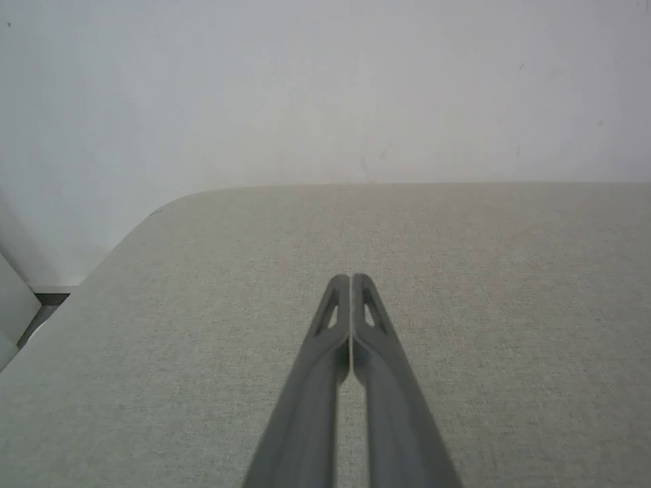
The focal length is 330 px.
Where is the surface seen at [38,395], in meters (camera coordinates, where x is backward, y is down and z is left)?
(-0.232, 0.100, 0.189)

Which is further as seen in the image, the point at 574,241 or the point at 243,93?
the point at 243,93

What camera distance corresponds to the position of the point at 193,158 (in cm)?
61.7

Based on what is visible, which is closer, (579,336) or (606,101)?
(579,336)

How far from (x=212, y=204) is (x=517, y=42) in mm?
485

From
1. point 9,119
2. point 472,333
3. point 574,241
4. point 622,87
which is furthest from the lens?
point 9,119

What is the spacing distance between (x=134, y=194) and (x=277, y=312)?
56.2cm

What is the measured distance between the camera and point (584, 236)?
0.919 ft

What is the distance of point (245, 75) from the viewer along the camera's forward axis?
52.1cm

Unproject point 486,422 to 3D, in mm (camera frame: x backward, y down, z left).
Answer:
(-171, 96, -85)

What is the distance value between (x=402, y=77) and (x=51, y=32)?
0.532 m

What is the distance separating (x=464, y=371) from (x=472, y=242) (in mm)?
134

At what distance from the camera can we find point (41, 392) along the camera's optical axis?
23.3cm

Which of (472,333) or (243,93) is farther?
(243,93)

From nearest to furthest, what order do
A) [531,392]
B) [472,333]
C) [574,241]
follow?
[531,392] → [472,333] → [574,241]

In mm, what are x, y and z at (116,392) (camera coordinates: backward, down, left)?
(-222, 94, 131)

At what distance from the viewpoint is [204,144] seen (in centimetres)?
59.8

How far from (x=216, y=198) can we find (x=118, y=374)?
10.60 inches

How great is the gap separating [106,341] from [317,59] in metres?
0.443

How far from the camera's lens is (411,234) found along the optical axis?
0.314 m

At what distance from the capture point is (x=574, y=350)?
19.2cm

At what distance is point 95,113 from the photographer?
585mm

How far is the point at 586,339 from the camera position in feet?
0.643
